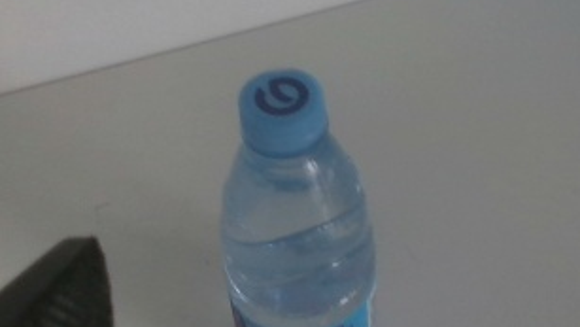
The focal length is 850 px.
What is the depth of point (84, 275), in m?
0.107
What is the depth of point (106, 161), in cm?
50.3
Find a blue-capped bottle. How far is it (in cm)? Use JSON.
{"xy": [299, 258], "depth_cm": 32.7}
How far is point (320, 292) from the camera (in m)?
0.339
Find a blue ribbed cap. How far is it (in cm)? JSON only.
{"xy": [282, 106], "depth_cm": 29.9}
